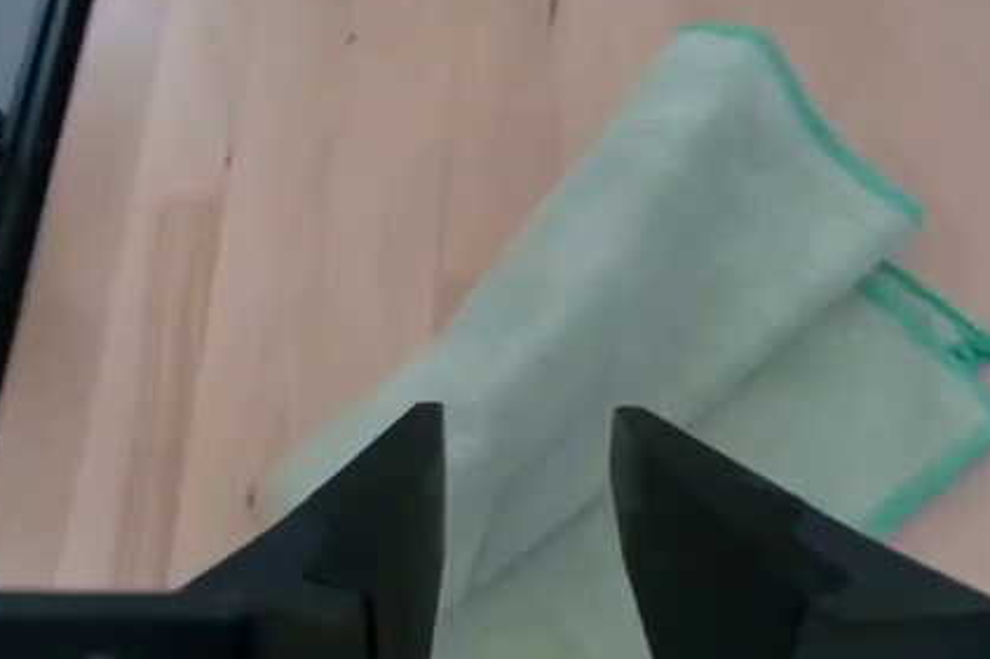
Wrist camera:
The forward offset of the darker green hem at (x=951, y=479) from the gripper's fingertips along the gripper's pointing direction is 10.4 cm.
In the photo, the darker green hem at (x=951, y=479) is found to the right of the gripper.
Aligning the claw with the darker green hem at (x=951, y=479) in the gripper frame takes 13.9 cm to the right and 6.5 cm down.
